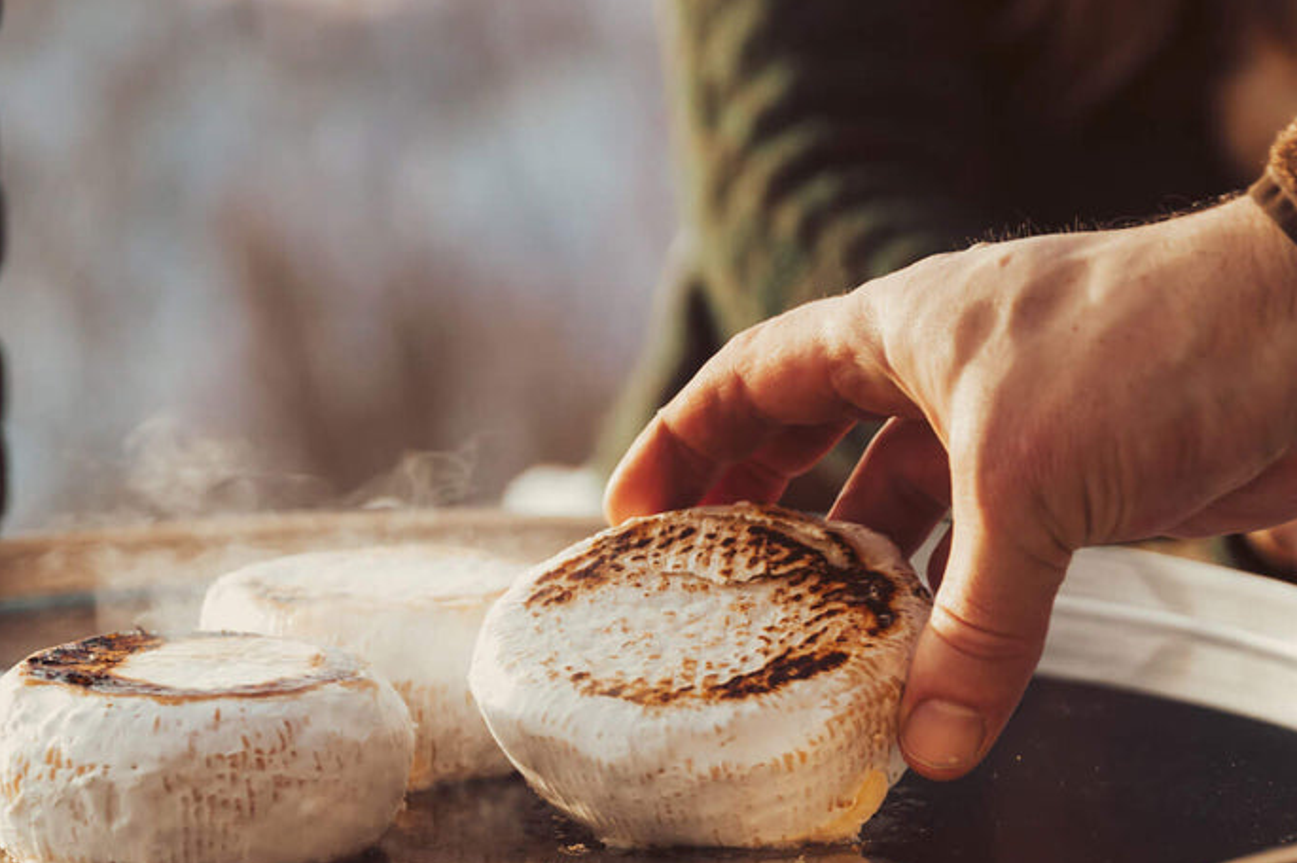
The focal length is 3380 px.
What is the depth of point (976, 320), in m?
0.797
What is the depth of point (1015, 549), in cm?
78.8
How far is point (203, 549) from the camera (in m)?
1.078
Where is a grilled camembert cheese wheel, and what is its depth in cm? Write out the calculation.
Position in the image: (707, 676)
Edges: (474, 693), (907, 663)
Size in the image = sqrt((907 - 474)^2 + (693 - 663)^2) = 434 px
Actual size ≈ 10.5 cm
Depth = focal length * actual size / size in the image = 3380 * 10.5 / 434 = 81.8 cm
